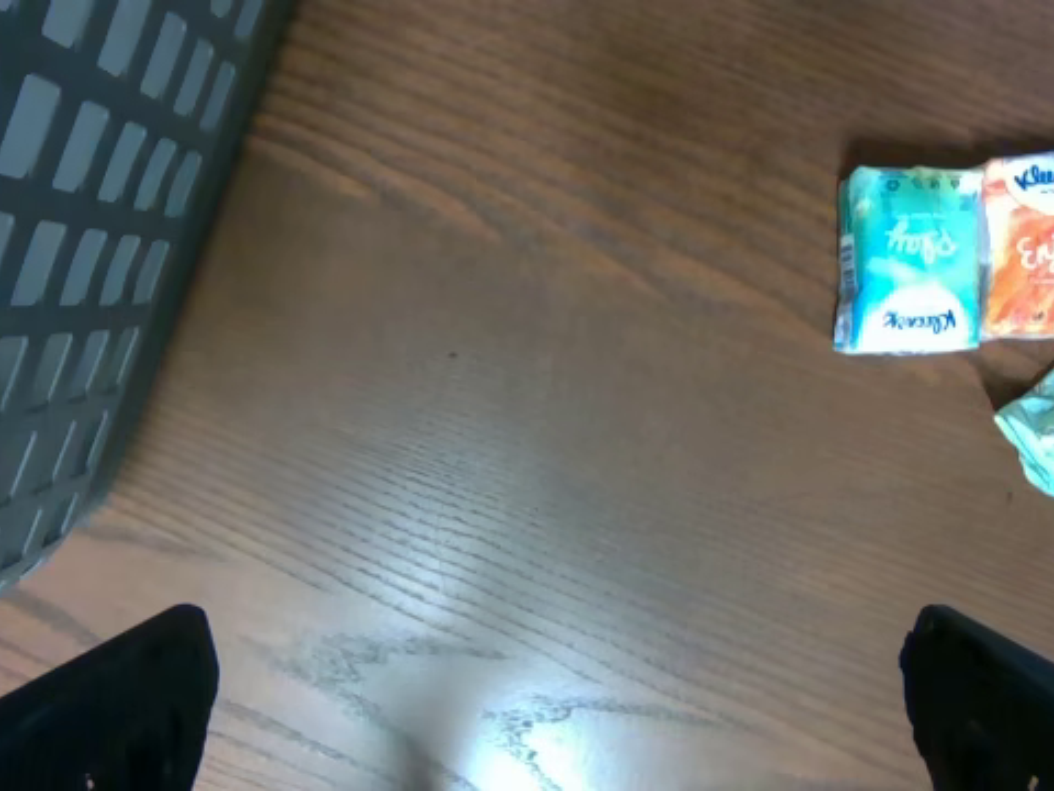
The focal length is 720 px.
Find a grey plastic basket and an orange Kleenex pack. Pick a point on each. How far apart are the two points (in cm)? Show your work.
Grey plastic basket: pixel (47, 117), depth ~ 18.3 cm
Orange Kleenex pack: pixel (1046, 190), depth ~ 28.1 cm
Gap across the image ~ 32.8 cm
Depth gap = 28.1 - 18.3 = 9.8 cm
Straight-line distance = sqrt(gap across the image**2 + depth gap**2) = sqrt(32.8**2 + 9.8**2) = 34.2 cm
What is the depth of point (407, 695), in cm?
34.1
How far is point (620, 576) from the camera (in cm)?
33.2
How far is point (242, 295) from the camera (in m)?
0.327
